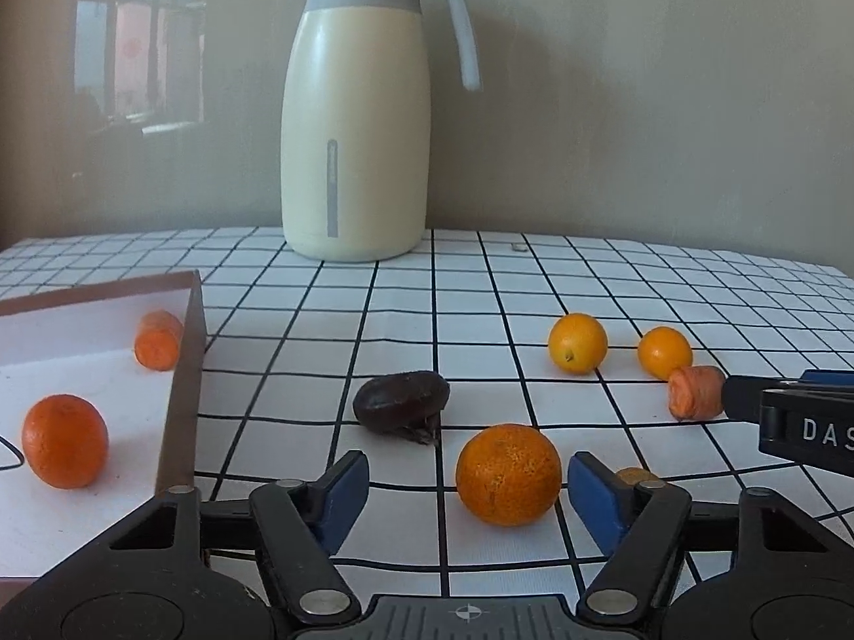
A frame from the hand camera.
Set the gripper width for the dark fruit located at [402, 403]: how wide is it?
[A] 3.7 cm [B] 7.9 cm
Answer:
A
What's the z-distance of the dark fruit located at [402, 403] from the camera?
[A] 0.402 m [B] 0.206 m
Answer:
B
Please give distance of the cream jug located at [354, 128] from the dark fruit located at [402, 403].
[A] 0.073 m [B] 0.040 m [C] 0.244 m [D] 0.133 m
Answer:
C
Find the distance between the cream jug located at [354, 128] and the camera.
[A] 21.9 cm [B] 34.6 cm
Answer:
B
